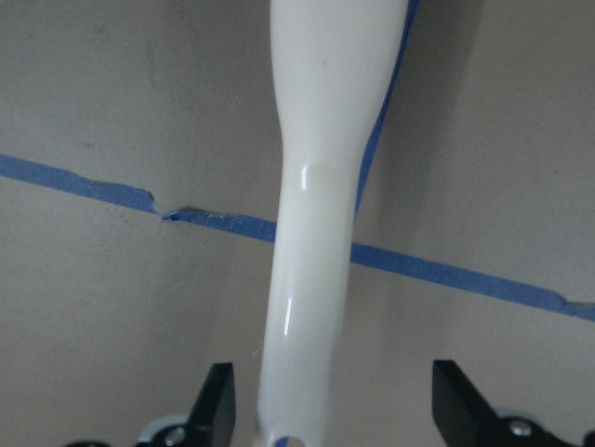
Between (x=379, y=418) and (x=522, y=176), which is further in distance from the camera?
(x=379, y=418)

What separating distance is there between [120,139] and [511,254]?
17.5 centimetres

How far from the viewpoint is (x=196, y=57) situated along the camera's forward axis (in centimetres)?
17.0

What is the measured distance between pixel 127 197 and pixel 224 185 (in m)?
0.044

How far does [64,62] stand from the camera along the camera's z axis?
0.570ft

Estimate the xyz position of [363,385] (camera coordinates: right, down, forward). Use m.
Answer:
(0.032, 0.079, 0.213)

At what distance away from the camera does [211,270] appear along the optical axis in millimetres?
199

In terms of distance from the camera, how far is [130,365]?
21.9 cm

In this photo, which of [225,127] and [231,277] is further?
[231,277]

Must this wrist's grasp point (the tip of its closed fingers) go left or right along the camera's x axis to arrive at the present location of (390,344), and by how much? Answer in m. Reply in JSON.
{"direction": "right", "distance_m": 0.032}

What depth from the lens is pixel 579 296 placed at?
19.2 centimetres

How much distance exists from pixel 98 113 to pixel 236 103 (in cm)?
5.9

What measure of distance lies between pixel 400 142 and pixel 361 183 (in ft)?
0.076

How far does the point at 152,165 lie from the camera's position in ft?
0.607

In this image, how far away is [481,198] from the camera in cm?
18.0

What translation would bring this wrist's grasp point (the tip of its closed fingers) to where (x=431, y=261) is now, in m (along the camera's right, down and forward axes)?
(0.047, -0.042, 0.030)

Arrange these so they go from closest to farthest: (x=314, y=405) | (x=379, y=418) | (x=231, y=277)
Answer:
(x=314, y=405)
(x=231, y=277)
(x=379, y=418)

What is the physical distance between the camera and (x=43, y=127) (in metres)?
0.183

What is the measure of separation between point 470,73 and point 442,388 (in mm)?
116

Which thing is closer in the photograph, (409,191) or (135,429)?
(409,191)

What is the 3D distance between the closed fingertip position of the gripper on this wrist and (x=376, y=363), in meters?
0.056

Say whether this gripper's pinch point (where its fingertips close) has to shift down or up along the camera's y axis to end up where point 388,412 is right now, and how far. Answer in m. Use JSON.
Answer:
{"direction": "down", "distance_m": 0.037}

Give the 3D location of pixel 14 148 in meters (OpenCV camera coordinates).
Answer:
(-0.123, -0.033, 0.186)

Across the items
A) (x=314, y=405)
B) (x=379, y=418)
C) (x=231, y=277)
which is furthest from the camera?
(x=379, y=418)

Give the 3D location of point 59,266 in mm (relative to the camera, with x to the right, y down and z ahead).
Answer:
(-113, 20, 203)

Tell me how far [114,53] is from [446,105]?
0.436 feet

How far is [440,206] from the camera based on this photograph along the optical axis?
182 mm
